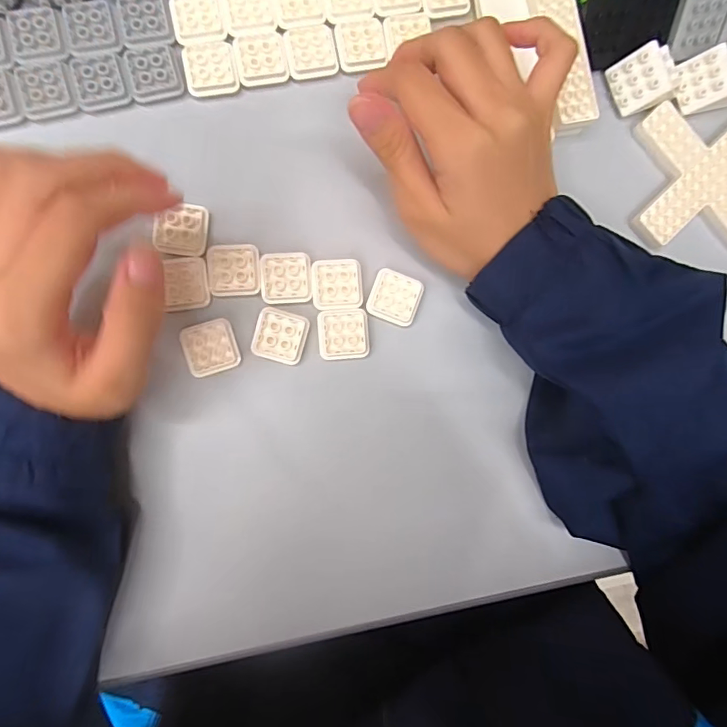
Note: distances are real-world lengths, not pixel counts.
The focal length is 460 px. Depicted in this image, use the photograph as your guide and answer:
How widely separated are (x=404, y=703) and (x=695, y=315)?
0.801 ft

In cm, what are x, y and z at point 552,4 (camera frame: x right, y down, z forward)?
(10.7, -20.3, 25.9)

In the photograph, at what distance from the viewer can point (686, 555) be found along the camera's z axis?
250 millimetres

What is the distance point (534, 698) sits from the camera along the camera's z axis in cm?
22.8

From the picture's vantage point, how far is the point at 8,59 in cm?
24.0

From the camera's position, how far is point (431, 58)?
21.1 centimetres

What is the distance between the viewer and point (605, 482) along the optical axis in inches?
9.35

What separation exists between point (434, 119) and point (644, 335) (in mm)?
136

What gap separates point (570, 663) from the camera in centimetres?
23.7

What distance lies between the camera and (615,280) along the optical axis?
21.0 centimetres

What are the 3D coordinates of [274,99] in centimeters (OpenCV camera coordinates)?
(-5.1, -15.0, 25.9)

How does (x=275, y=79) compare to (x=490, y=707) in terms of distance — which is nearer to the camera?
(x=490, y=707)

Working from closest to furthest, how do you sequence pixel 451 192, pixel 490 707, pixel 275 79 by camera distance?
pixel 451 192 < pixel 490 707 < pixel 275 79

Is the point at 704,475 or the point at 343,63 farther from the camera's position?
the point at 343,63

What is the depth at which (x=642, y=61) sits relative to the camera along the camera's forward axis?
0.261 m

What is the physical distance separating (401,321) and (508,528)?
0.450 feet

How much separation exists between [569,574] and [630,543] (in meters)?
0.040

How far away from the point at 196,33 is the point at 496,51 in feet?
0.533

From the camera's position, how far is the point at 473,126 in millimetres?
190

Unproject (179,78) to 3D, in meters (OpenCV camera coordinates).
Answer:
(-0.101, -0.155, 0.250)

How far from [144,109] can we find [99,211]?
124 mm

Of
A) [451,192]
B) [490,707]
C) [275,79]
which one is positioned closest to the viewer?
[451,192]

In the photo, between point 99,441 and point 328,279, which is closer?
point 99,441
